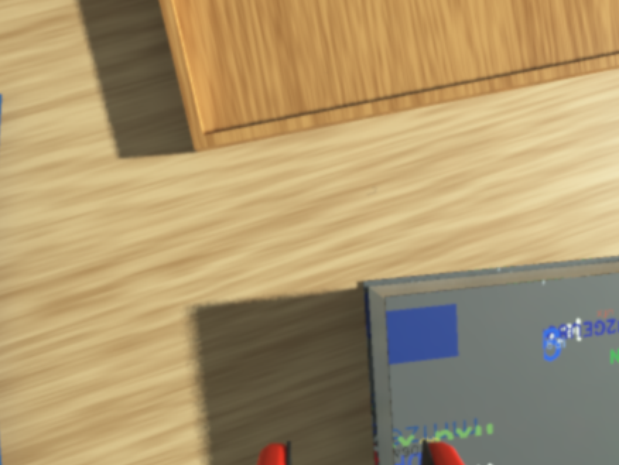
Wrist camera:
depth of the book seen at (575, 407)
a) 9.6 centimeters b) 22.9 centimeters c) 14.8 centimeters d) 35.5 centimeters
c)
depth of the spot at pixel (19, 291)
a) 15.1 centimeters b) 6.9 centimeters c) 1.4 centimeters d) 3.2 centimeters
a)
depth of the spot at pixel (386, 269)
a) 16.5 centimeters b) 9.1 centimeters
a)
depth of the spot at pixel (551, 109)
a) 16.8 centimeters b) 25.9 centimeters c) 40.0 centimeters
a)
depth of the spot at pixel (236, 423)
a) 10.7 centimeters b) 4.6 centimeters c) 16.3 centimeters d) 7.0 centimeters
c)
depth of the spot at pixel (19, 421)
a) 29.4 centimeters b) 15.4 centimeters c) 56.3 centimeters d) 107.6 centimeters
b)
